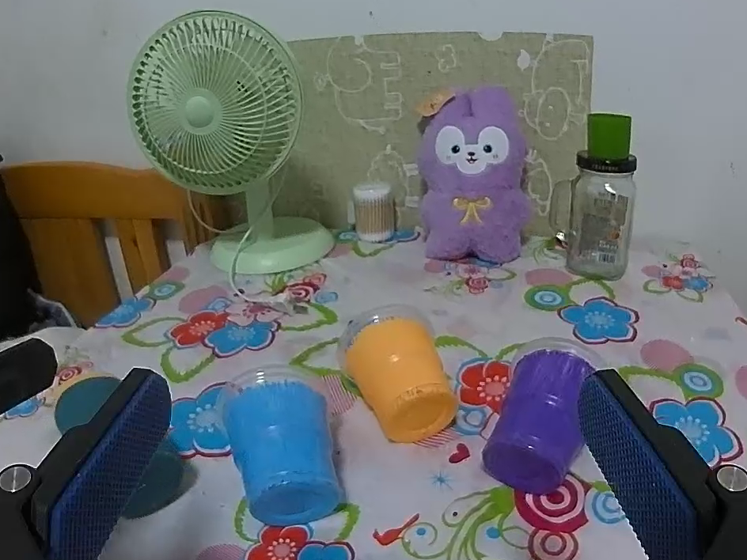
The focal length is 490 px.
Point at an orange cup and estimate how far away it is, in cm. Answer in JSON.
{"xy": [388, 354], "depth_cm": 32.5}
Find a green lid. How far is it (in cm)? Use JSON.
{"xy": [608, 129], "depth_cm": 47.8}
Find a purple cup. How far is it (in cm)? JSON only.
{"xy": [534, 444], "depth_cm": 24.3}
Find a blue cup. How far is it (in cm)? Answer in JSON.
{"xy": [274, 408], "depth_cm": 26.8}
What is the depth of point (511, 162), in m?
0.58
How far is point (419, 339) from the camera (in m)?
0.34
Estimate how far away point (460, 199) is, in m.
0.58
